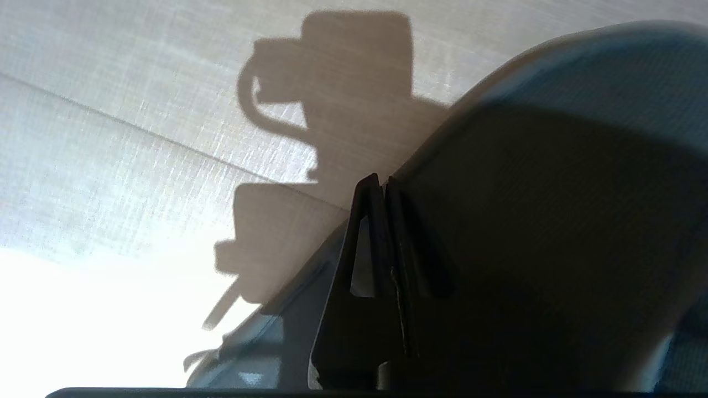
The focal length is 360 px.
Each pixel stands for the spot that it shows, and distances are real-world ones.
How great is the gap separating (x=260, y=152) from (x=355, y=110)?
0.130 ft

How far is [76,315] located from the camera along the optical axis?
0.474 ft

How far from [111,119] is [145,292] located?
0.07 meters

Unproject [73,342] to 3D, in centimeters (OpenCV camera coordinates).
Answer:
(-11.7, 6.0, 14.6)

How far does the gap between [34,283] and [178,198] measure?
7.0cm

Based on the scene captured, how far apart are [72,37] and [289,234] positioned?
107mm

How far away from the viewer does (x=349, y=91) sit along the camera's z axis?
13.2cm

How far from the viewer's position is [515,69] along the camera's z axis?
0.13 meters

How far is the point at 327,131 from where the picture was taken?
0.441ft

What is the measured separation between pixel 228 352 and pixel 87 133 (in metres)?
0.10

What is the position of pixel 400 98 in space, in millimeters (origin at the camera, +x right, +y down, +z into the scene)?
(17, -37, 133)

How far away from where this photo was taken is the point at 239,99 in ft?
0.44

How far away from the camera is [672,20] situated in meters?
0.13

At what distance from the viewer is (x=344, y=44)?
5.10 inches

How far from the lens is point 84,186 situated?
137 mm

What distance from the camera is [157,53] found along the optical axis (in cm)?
13.0

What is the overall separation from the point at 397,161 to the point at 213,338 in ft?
0.34

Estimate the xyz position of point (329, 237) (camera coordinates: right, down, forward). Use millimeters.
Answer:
(-10, 16, 140)
